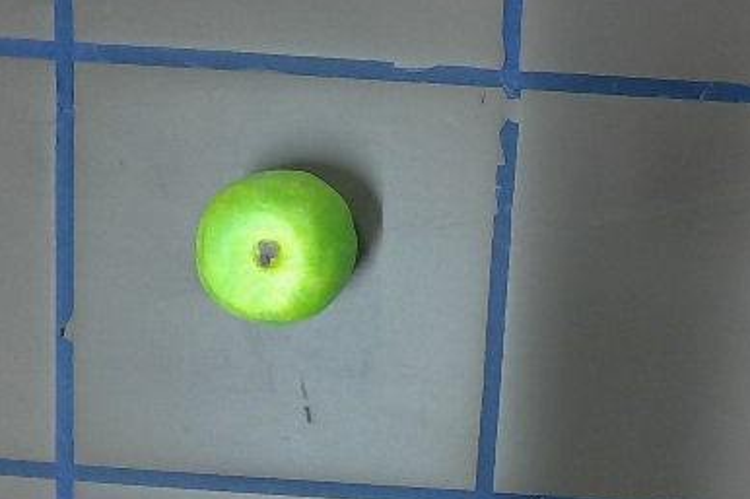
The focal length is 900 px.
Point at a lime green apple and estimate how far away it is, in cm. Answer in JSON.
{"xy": [276, 237], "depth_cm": 42.4}
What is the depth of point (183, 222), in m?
0.493
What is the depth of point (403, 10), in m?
0.473
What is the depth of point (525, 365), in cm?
50.1
